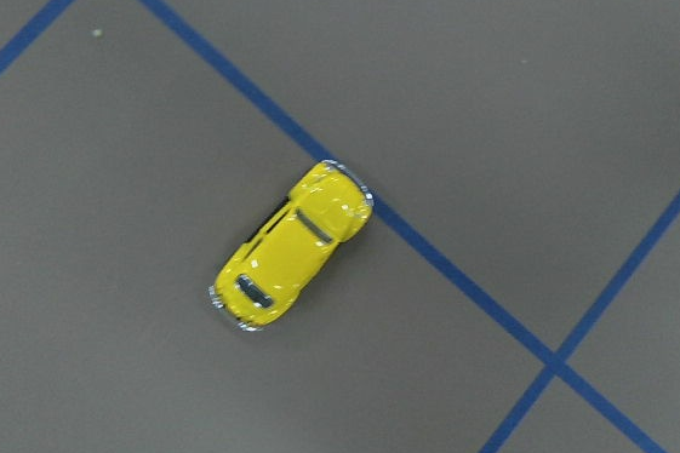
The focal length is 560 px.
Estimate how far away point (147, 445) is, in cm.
34.7
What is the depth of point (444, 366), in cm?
37.7
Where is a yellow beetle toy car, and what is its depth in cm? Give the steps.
Position in the image: (323, 211)
Endpoints: (264, 221), (318, 270)
Span in pixels = √((318 - 264)² + (270 - 221)²) = 73 px
Actual span ≈ 4.4 cm
Depth = focal length × actual span / span in pixels = 560 × 4.4 / 73 = 33.8 cm
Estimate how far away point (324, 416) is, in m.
0.36
